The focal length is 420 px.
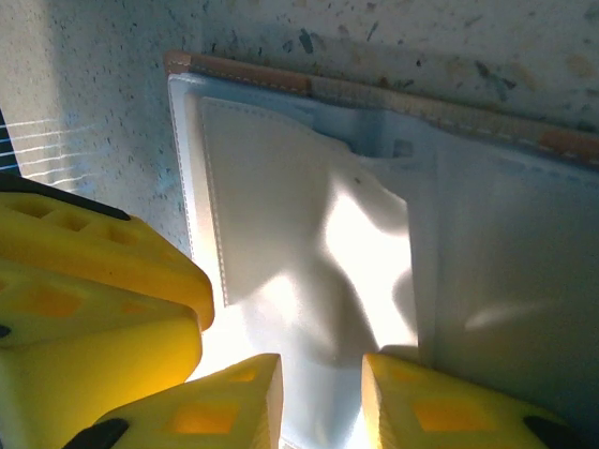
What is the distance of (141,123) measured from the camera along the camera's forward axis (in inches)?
6.59

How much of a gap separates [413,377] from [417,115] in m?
0.047

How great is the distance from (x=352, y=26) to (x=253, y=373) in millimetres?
67

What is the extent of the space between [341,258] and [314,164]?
20mm

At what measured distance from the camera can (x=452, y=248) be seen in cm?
6.7

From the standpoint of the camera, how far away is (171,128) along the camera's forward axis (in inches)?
5.75

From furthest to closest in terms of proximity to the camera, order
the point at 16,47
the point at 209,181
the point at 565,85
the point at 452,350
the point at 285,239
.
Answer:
the point at 16,47 > the point at 209,181 > the point at 285,239 > the point at 452,350 > the point at 565,85

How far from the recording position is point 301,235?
9.4 cm

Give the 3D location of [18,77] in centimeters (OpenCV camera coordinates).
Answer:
(-22.7, -11.9, 34.4)

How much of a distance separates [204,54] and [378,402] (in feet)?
0.319

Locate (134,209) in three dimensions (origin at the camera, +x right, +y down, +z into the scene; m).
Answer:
(-0.082, -0.008, 0.211)

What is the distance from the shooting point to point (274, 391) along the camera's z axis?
3.20 inches

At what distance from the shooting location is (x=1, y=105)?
473mm

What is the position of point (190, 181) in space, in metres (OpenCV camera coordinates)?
(-0.035, -0.014, 0.137)

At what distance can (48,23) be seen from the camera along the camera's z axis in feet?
0.744

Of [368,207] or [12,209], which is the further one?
[12,209]

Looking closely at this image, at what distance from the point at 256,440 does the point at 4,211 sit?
0.283 feet

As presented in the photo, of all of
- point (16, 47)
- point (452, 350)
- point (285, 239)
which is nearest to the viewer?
point (452, 350)

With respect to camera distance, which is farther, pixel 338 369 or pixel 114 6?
pixel 114 6

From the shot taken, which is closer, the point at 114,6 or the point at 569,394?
the point at 569,394

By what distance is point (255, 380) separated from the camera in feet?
0.251

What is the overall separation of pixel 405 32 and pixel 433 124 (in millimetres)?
16

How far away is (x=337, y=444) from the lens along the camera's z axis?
4.46 inches
